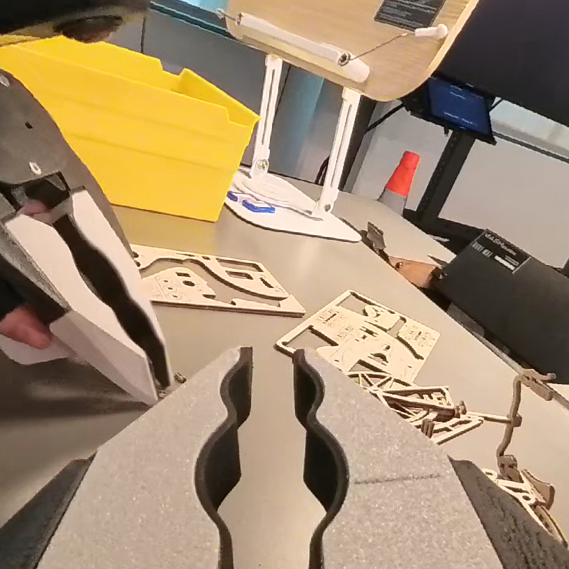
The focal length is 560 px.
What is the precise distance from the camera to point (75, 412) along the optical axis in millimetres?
247

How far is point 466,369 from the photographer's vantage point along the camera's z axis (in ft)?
1.463

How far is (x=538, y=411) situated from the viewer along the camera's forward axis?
0.417 metres

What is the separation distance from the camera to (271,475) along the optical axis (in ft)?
0.821

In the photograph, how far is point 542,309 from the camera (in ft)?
1.985

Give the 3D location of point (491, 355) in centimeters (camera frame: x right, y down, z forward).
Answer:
(17.9, 6.7, 48.9)

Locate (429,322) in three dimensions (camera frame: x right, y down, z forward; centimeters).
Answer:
(12.9, 4.0, 51.4)

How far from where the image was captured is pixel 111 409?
257mm

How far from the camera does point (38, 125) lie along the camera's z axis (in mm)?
269

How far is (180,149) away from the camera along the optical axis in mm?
521

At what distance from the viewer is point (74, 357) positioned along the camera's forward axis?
0.258m
